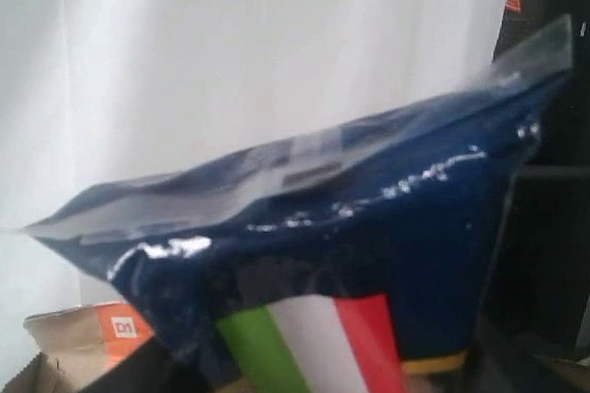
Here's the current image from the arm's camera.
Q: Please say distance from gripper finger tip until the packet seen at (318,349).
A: 3.3 cm.
